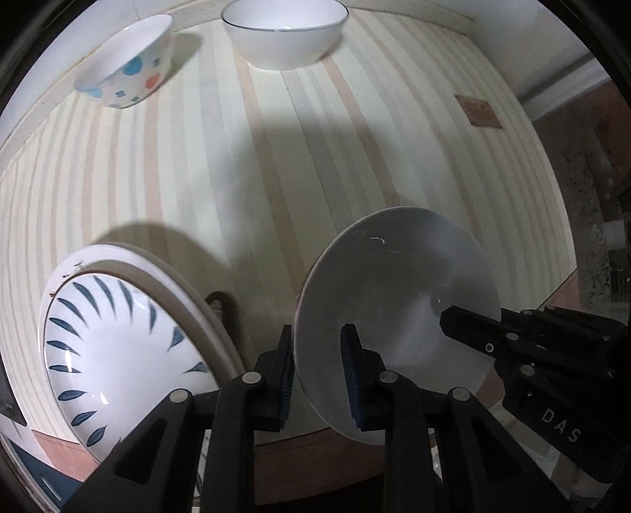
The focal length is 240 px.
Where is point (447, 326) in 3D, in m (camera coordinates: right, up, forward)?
(0.075, -0.033, 0.121)

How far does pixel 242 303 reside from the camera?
0.161 metres

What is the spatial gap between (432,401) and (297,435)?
14.4 cm

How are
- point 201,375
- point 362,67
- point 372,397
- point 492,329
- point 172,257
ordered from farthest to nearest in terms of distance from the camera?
point 362,67 > point 172,257 > point 201,375 > point 492,329 > point 372,397

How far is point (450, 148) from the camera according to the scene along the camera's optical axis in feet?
0.631

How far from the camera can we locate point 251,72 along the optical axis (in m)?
0.171

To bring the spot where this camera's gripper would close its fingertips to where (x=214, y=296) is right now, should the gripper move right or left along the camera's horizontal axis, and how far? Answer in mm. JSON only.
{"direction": "left", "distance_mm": 70}

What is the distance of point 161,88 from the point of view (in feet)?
0.519

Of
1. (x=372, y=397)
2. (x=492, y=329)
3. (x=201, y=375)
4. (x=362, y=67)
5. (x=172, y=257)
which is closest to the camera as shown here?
(x=372, y=397)

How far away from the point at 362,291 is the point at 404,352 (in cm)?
4.9

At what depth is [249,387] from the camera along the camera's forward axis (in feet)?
0.227

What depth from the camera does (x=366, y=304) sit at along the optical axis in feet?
0.448

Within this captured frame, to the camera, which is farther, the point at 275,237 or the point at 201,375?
the point at 275,237

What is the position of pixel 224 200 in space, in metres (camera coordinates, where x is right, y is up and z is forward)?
(-0.066, 0.050, 0.163)

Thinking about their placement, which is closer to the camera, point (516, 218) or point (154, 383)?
point (154, 383)

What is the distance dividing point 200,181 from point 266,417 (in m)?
0.165

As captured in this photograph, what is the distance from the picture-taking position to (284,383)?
78 millimetres

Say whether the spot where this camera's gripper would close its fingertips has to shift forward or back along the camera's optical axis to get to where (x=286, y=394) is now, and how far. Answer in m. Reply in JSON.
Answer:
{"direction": "back", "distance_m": 0.052}

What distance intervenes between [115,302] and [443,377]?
0.213 meters

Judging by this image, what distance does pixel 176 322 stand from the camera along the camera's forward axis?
11.7cm

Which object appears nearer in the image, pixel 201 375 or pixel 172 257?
pixel 201 375

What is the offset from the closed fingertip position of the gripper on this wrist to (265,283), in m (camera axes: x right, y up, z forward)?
(-0.034, 0.025, 0.033)

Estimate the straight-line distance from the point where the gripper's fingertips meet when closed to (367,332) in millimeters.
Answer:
32

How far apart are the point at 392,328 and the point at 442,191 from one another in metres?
0.133

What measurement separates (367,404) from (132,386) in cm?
17.1

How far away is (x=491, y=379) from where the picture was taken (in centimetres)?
17.8

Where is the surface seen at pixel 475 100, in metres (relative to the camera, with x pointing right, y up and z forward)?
(0.210, 0.221, 0.206)
